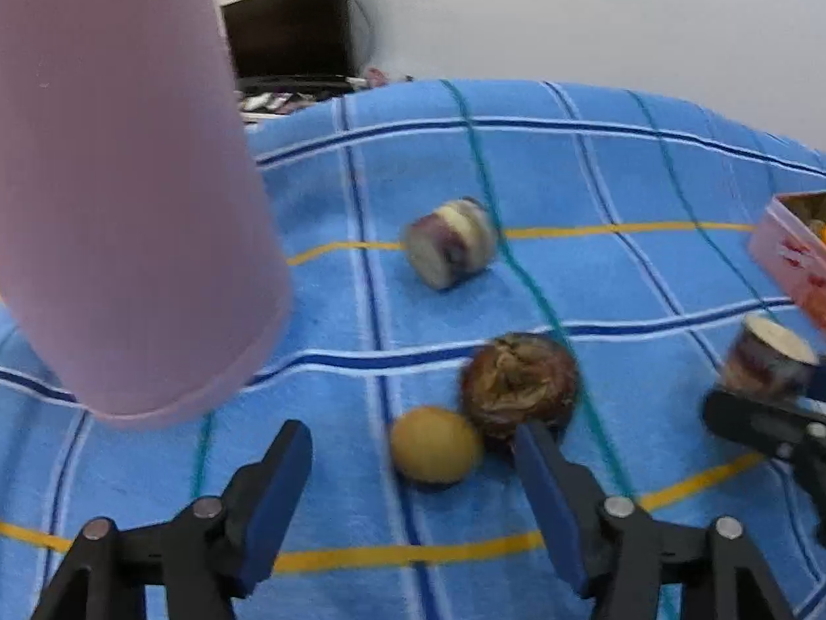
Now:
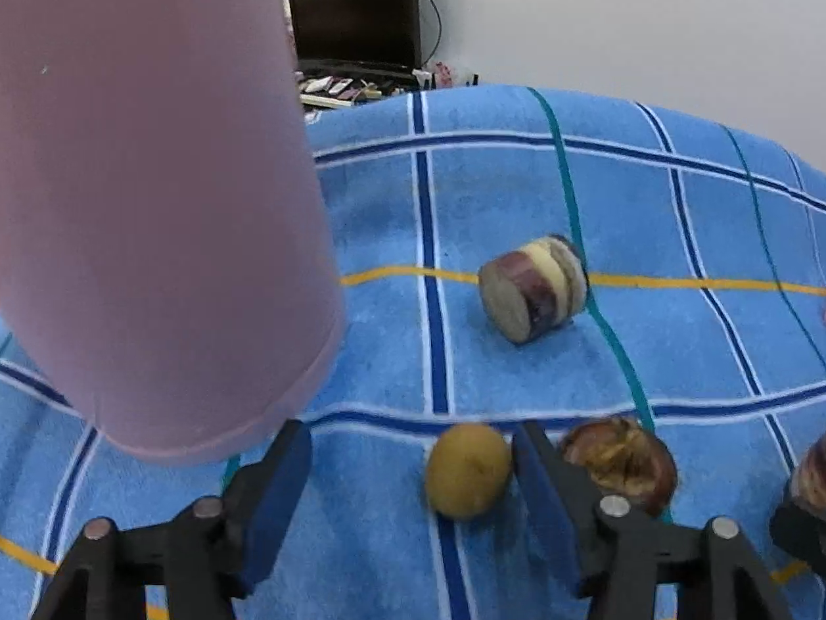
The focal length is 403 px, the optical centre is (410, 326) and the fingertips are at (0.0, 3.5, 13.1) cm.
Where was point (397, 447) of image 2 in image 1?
[344, 380]
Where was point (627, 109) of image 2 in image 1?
[534, 88]
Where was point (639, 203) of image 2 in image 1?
[547, 166]
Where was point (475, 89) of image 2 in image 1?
[393, 87]
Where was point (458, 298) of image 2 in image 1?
[386, 262]
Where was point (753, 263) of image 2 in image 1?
[667, 207]
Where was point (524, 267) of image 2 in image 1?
[436, 224]
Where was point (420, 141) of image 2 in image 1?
[347, 137]
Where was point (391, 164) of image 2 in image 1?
[322, 159]
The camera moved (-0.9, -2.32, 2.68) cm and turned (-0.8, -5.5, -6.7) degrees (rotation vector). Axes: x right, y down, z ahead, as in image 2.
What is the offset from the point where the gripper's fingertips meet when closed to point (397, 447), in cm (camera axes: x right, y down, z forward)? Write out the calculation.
Match in image 1: (344, 380)
Lens distortion: small
Without the rotation = (344, 380) rotated by (0.8, 5.5, 6.7) degrees = (378, 368)
Shift in y = 368 - 447 = -79 px
Pixels from centre = 368 - 326 = 42 px
Depth = (focal length * move down - pixels from centre * move ahead) / shift = (403 * (-2.32) - 42 * 2.68) / (-79) = (-934.96 - 112.56) / (-79) = -1047.52 / (-79) = 13.3 cm
Right of the camera = (x - centre x) * depth / focal length = (397 - 410) * 13.3 / 403 = -0.4 cm
Down from the camera = (y - centre y) * depth / focal length = (447 - 326) * 13.3 / 403 = 4.0 cm
Offset = (right, down, depth) - fingertips = (-0.4, 4.0, 13.3) - (0.0, 3.5, 13.1) = (-0.4, 0.5, 0.2) cm
Would closing now pinch that exact spot? yes
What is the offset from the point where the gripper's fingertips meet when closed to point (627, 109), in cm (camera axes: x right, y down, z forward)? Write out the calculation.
Match in image 1: (534, 88)
Lens distortion: too large to triangulate
Depth by eye ~ 20.6 cm
Right of the camera ~ 14.2 cm
Down from the camera ~ -14.1 cm
Offset = (right, down, depth) - fingertips = (14.2, -14.1, 20.6) - (0.0, 3.5, 13.1) = (14.2, -17.6, 7.5) cm
Would closing now pinch that exact spot? no
